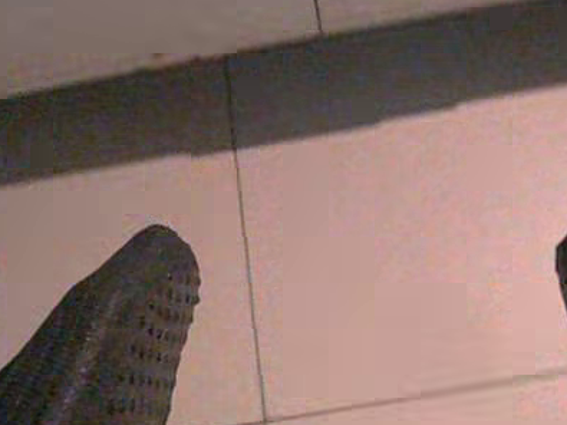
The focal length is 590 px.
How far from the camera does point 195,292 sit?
102 millimetres

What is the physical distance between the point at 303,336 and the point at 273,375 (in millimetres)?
57

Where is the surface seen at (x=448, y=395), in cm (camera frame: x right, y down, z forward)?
(18.7, 20.8, 64.6)

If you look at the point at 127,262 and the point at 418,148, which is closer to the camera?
the point at 127,262

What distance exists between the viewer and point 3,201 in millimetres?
878

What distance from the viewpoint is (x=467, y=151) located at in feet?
2.517

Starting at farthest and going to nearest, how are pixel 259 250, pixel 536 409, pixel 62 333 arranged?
1. pixel 259 250
2. pixel 536 409
3. pixel 62 333

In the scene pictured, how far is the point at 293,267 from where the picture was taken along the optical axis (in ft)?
2.443

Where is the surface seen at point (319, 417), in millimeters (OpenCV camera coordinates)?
(42, 235, 664)

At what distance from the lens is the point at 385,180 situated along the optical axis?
2.525 ft

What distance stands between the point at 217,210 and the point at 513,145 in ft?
1.336

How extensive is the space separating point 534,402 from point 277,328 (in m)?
0.307

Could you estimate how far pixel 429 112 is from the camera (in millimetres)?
795

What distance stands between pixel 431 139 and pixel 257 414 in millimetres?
417

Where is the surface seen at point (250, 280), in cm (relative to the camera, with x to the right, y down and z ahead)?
(-4.1, 8.8, 74.9)

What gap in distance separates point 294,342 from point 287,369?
0.033m

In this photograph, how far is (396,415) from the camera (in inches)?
25.52

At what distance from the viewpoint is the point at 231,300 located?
743 millimetres

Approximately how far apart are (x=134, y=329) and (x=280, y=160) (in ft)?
2.424

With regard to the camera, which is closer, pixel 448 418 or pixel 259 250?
pixel 448 418

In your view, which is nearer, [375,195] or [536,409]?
[536,409]

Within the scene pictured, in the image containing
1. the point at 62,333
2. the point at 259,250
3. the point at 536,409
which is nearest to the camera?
the point at 62,333

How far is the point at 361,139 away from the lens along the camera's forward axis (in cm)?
79.8
